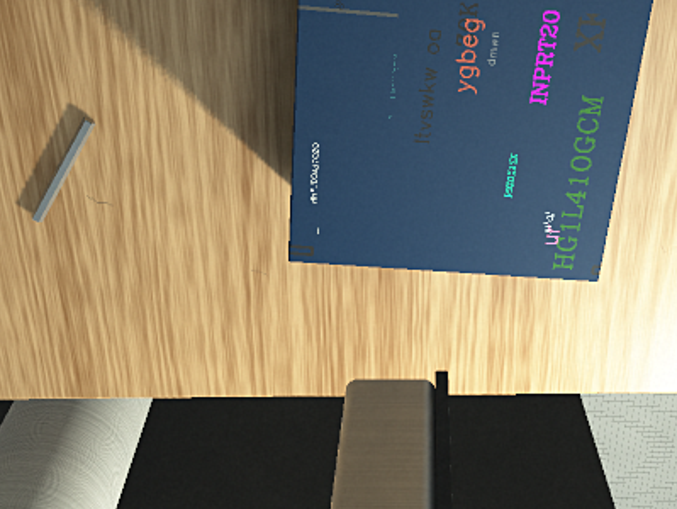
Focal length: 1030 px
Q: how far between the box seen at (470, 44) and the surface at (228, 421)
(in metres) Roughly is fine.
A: roughly 0.68 metres
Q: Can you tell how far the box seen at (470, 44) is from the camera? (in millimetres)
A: roughly 385 millimetres
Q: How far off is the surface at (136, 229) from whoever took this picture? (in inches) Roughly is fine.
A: roughly 20 inches
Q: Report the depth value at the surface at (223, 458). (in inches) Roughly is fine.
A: roughly 37 inches
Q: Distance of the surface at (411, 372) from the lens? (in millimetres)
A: roughly 535 millimetres
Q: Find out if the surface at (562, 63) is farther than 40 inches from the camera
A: no
